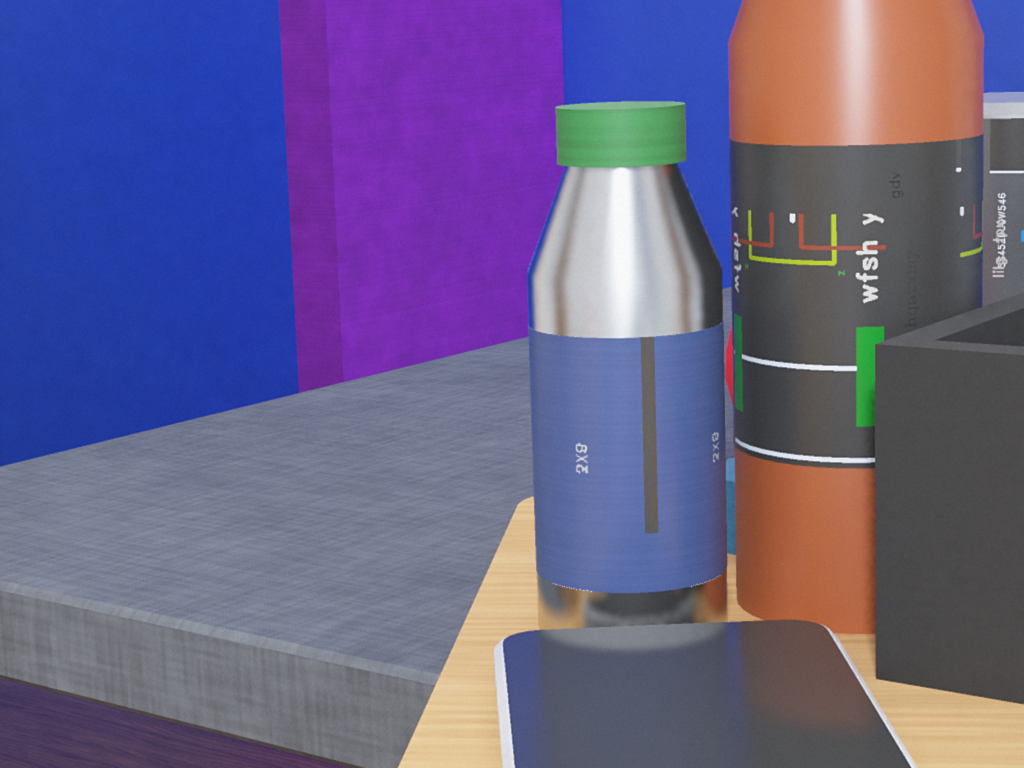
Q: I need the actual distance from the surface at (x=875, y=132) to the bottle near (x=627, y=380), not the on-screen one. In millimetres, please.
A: approx. 79 millimetres
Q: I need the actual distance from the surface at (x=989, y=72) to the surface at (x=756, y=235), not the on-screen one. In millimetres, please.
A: approx. 2859 millimetres
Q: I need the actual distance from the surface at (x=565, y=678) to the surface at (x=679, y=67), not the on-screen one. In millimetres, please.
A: approx. 2942 millimetres
